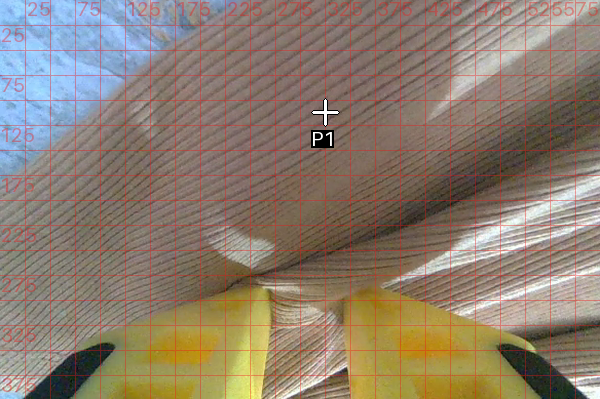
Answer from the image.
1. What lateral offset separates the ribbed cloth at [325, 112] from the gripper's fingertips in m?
Right: 0.003 meters.
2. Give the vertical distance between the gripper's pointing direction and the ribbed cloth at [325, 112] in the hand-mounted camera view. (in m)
Up: 0.050 meters.
